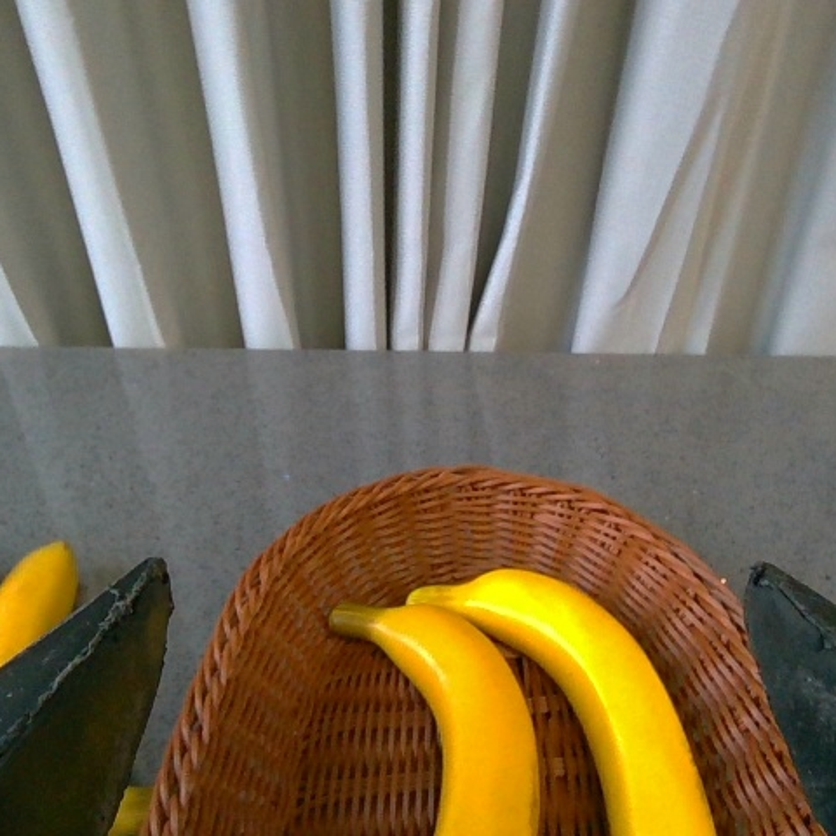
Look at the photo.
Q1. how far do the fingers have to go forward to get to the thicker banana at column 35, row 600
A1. About 193 mm

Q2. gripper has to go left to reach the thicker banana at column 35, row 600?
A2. Yes

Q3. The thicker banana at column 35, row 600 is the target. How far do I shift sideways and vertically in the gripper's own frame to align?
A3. Left: 202 mm and down: 193 mm

